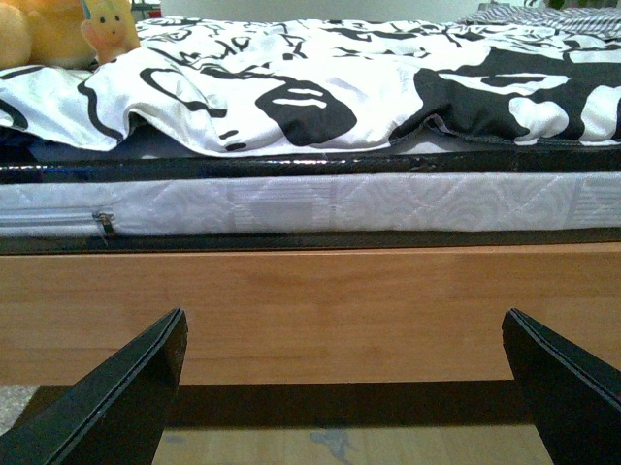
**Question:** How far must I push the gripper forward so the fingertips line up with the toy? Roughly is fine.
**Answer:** 314mm

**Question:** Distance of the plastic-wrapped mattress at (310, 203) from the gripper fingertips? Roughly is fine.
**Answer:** 215mm

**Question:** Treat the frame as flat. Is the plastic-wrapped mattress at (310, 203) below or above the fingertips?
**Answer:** above

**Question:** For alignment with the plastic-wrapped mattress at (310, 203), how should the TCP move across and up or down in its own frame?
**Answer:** left: 8mm and down: 63mm

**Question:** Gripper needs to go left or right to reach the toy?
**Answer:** left

